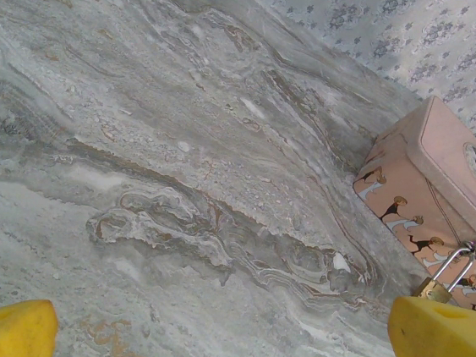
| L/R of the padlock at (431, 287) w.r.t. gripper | Right |
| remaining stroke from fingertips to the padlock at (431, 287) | 19 cm |
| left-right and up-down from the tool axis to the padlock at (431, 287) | Right: 21 cm and down: 16 cm |
